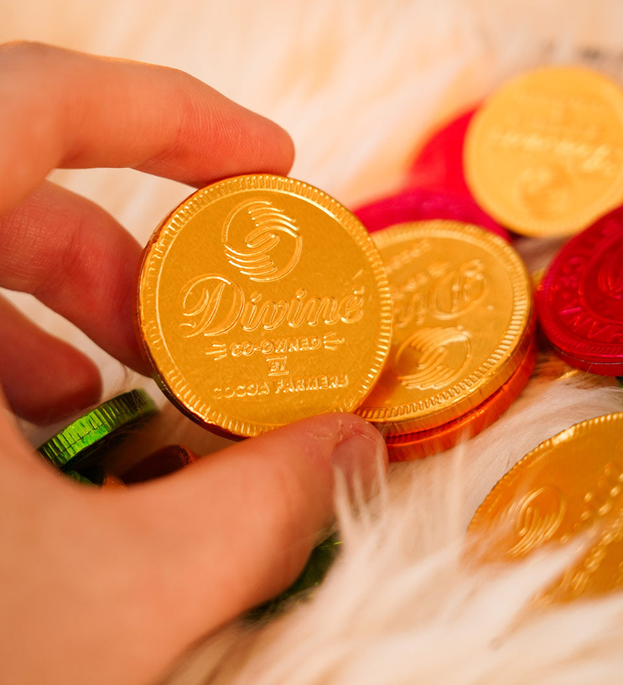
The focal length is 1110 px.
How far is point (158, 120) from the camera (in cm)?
15.8
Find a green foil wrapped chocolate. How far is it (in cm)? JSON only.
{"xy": [97, 431], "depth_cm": 15.6}
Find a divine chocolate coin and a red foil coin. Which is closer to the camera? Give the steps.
Divine chocolate coin: at (261, 304), depth ≈ 16.2 cm
Red foil coin: at (426, 209), depth ≈ 20.8 cm
Compare the depths: 16.2 < 20.8
Closer to the camera: divine chocolate coin
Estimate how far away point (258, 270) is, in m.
0.162
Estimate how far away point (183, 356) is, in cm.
15.6
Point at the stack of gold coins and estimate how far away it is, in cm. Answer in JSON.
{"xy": [451, 335], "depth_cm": 17.5}
